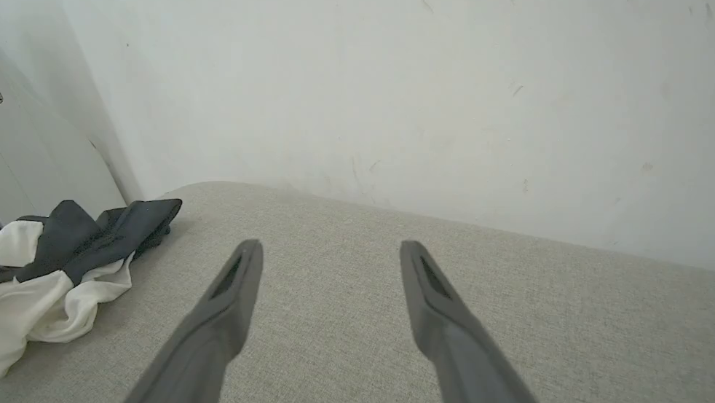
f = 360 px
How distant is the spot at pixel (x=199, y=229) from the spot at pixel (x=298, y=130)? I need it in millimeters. I'd say 277 millimeters.
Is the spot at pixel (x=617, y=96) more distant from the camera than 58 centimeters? No.
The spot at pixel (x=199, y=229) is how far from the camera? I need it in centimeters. About 43.4 centimeters from the camera.
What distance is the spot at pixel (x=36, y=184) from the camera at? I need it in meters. Somewhere near 0.791 meters.
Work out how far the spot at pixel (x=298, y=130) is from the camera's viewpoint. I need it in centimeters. Looks like 63.9 centimeters.
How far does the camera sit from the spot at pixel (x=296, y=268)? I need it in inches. 13.6 inches.
